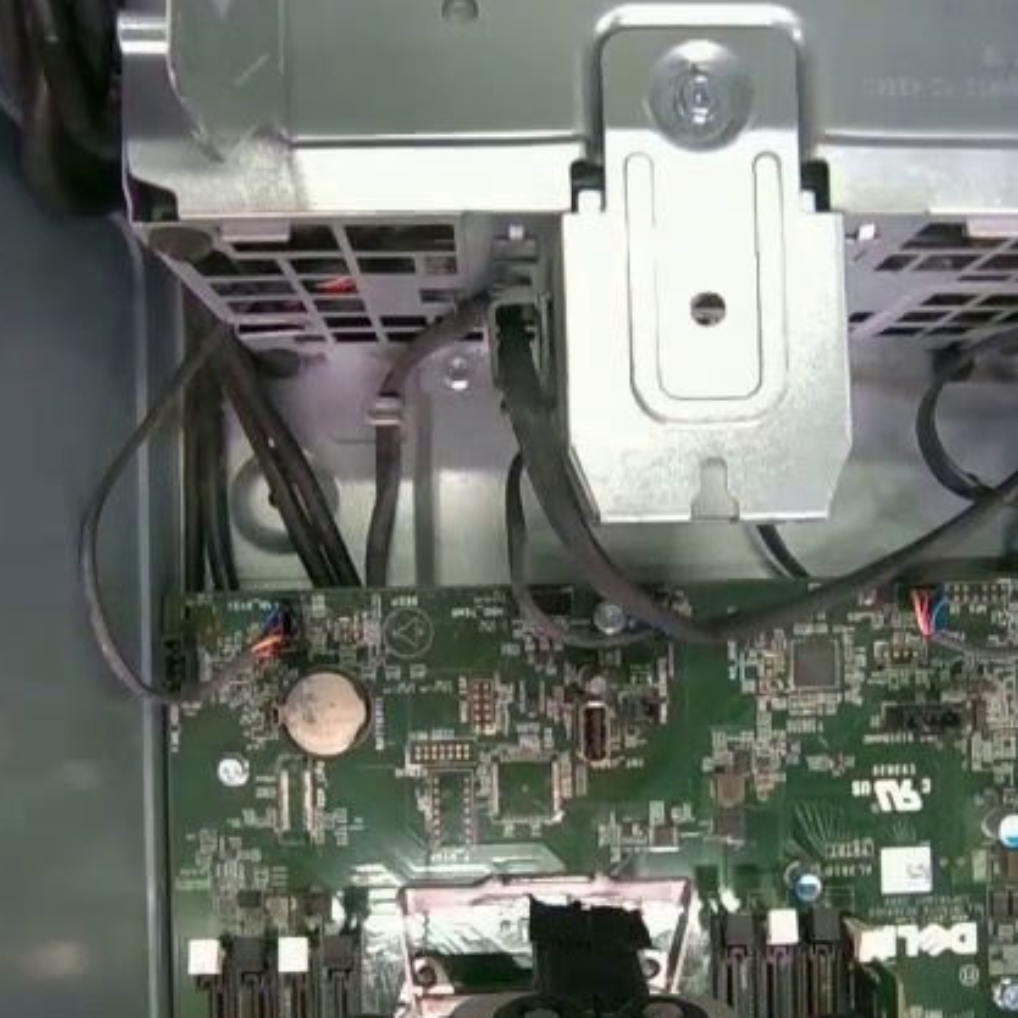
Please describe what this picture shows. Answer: The picture shows the inside of a computer case, with a green circuit board below a silver metal housing and several dark cables running between them.
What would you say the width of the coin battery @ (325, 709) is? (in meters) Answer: 0.022
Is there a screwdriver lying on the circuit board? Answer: No, there is no screwdriver on the circuit board.
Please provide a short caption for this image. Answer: Interior of an open desktop computer
